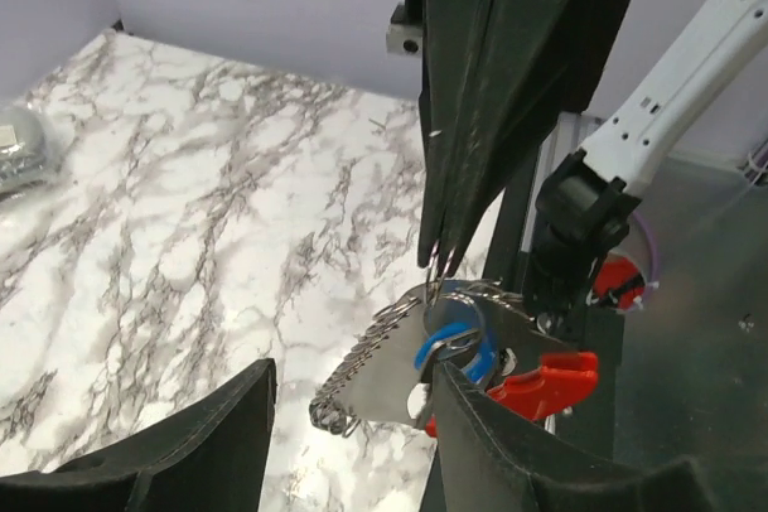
**Question:** Were the red clip at (550,384) dragged directly toward the gripper, would it drift right or left in this view? Answer in JSON.
**Answer:** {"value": "left"}

**Question:** If the gripper drifted off the silver key at (390,378) and ended up over the red clip at (550,384), which way did it drift, right or left? Answer in JSON.
**Answer:** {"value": "right"}

**Question:** Swiping the blue-headed key at (483,363) toward the gripper: left or right, from the camera's view? Answer in JSON.
**Answer:** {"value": "left"}

